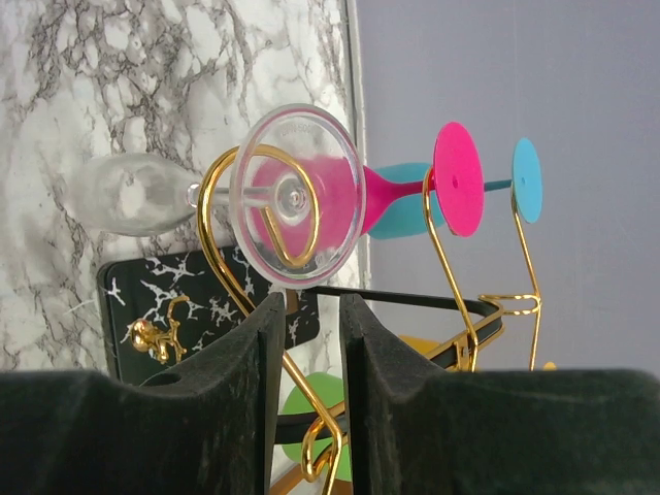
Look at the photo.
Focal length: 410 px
1. Quick one: depth of point column 523, row 126?
0.518 m
2. farther from camera: point column 634, row 70 or point column 81, row 212?
Point column 634, row 70
3. Which is at less depth: point column 27, row 83 or point column 217, row 69?
Point column 27, row 83
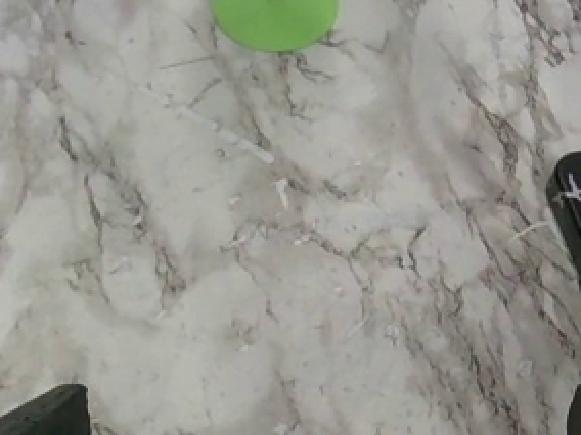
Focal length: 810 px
4. Quick one: depth of point column 142, row 13?
0.497 m
5. farther from camera: point column 7, row 323 or point column 367, row 117?
Point column 367, row 117
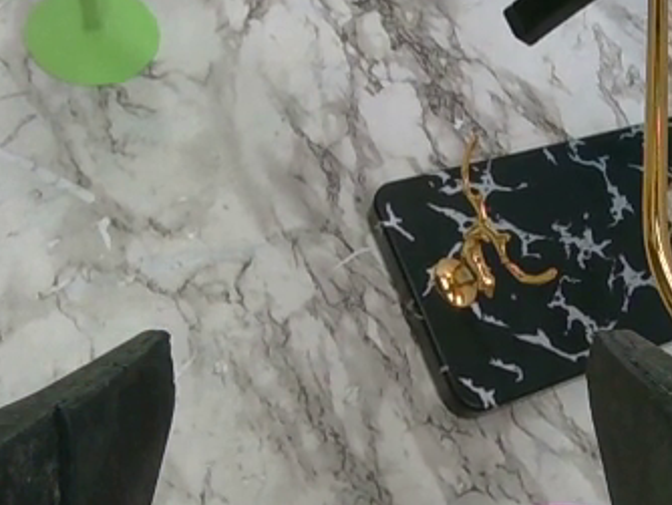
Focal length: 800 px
6. Quick one: depth of point column 407, row 373?
0.426 m
7. farther from camera: point column 93, row 443 or point column 516, row 389?
Point column 516, row 389
